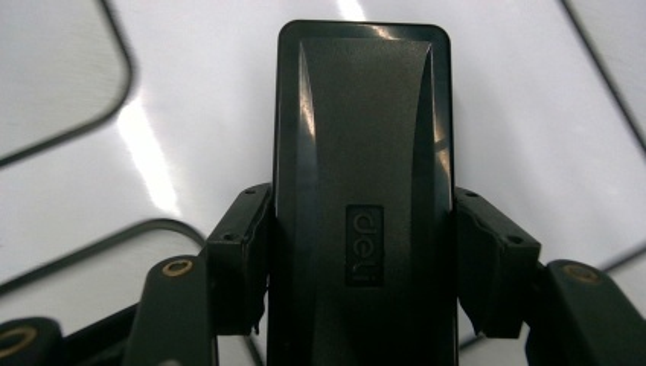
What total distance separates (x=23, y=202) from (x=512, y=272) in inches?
5.67

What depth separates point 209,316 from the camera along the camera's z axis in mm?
51

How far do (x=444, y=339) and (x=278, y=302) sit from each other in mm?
39

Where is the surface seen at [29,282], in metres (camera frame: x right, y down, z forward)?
(-0.095, 0.033, 0.107)

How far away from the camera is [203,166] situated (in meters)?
0.115

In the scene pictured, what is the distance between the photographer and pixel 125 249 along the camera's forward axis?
0.364 ft

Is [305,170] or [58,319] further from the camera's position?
[58,319]

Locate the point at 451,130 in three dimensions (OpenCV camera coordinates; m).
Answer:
(0.032, -0.013, 0.081)

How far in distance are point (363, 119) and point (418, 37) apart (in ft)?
0.083

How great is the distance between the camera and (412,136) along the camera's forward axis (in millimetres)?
79

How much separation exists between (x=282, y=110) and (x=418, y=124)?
0.033 metres

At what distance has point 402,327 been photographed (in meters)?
0.074

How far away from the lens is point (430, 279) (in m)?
0.075

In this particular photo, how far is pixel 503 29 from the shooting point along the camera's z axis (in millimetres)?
128

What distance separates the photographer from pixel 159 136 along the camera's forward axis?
11.5 cm

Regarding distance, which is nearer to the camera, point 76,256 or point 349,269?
point 349,269

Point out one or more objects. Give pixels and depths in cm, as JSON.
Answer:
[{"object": "black box", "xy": [363, 189], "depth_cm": 7.7}]
